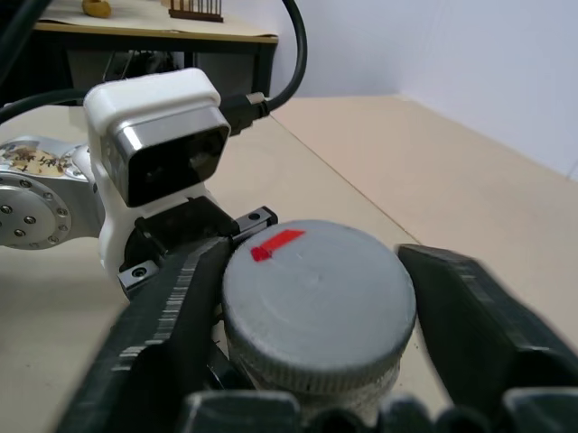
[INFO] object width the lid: 0.045 meters.
